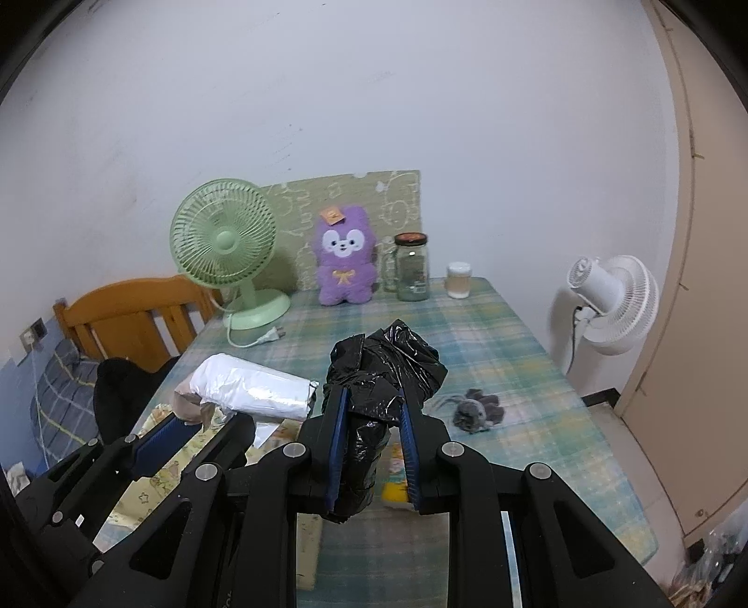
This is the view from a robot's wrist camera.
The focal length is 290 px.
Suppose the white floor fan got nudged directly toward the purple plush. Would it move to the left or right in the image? Left.
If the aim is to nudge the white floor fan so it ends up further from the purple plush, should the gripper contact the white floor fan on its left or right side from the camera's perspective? Left.
